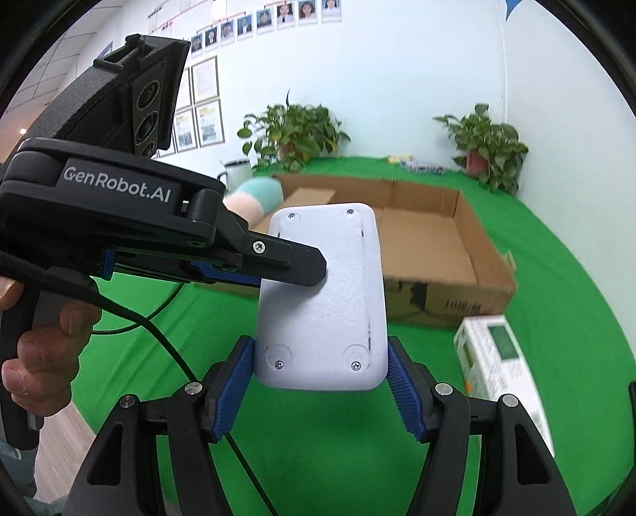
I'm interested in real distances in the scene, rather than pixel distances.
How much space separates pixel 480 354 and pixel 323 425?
0.552ft

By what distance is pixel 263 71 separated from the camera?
105.3 centimetres

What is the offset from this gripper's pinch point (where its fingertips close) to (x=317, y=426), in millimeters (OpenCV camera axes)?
(-1, 102, 61)

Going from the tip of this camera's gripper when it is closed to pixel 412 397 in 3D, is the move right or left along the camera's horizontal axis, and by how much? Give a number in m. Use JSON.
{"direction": "right", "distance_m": 0.033}

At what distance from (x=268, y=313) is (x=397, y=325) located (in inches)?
8.11

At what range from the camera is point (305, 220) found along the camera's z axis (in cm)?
13.5

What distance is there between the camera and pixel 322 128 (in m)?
1.04

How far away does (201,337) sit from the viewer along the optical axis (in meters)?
0.28

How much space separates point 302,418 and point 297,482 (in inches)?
2.56

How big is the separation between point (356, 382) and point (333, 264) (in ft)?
0.19

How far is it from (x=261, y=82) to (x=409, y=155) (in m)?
0.99

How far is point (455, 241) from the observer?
0.42 metres

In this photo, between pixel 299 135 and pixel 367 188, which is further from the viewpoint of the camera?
pixel 299 135

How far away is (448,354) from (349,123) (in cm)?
128.6

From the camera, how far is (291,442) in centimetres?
17.8

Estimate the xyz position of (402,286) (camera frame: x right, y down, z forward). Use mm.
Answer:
(90, 12, 241)

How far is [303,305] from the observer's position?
0.387ft

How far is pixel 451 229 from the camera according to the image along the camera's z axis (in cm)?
46.0

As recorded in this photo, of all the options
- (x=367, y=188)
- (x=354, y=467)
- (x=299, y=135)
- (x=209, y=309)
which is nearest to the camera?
(x=354, y=467)

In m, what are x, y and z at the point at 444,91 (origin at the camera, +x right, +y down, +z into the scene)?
(0.657, -0.944, 0.843)

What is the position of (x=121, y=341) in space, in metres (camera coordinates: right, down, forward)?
(-0.282, 0.097, 0.255)

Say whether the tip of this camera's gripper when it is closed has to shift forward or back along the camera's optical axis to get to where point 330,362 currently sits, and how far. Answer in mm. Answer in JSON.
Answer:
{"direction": "back", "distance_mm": 23}

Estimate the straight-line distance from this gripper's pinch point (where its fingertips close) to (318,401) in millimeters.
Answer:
119

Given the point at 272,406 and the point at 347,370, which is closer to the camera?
the point at 347,370

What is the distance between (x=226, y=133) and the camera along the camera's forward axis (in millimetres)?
1378

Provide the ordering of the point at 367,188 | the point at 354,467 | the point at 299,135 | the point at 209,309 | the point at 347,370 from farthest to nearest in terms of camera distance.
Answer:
the point at 299,135 > the point at 367,188 > the point at 209,309 > the point at 354,467 > the point at 347,370
